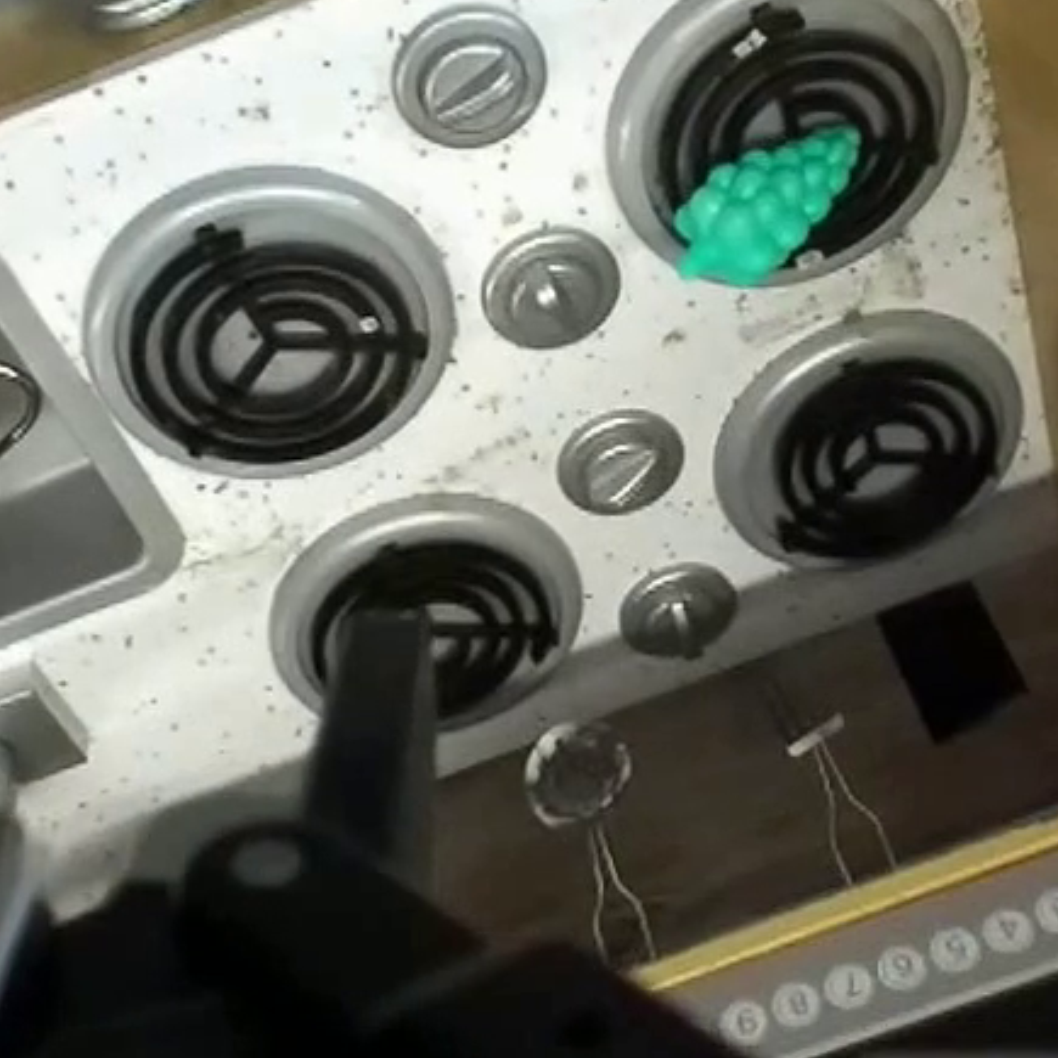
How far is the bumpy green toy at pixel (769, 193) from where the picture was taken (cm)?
Approx. 61.1 centimetres.
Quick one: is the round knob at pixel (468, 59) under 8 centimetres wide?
Yes.
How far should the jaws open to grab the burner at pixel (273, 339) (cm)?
Approx. 10.6 centimetres.
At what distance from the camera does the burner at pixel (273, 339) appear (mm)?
Approx. 652 millimetres.
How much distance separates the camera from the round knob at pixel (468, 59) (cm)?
Approx. 60.1 centimetres.
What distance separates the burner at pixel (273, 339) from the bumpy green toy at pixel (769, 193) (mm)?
Approx. 188 millimetres.
